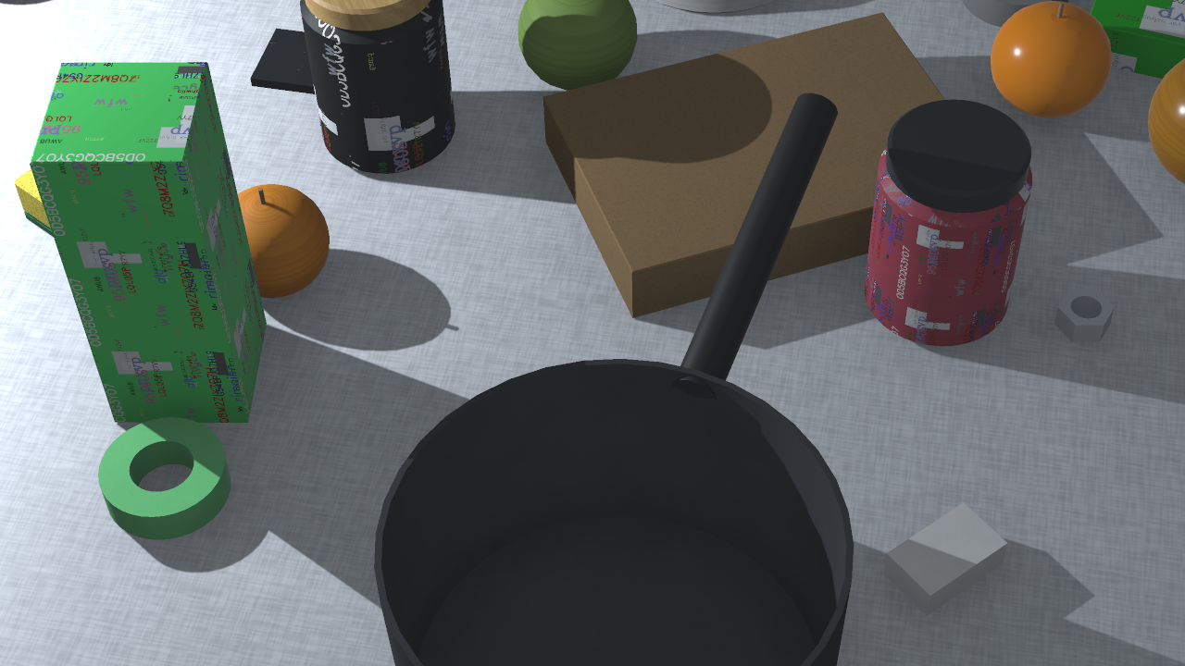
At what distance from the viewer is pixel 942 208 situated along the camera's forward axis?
95.3 centimetres

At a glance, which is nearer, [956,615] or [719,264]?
[956,615]

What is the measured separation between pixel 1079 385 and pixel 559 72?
0.352m

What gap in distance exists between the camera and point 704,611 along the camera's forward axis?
0.917 meters

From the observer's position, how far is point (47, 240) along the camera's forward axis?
1.100 meters

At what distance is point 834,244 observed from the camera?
106.0 centimetres

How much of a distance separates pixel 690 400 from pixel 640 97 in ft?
0.931

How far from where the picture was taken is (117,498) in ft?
3.124

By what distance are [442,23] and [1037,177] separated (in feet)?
1.150

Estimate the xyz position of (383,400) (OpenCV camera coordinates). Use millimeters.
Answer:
(-109, 36, 1014)

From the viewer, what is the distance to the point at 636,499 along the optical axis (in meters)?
0.945

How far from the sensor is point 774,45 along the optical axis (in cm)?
114.1

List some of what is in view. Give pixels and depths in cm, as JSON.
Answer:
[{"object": "jar", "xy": [947, 222], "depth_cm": 95.6}]

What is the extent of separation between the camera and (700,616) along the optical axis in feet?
3.004

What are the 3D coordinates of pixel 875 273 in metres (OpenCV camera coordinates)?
(0.148, -0.031, 1.018)

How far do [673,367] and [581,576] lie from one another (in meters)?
0.125

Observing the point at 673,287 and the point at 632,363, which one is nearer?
the point at 632,363
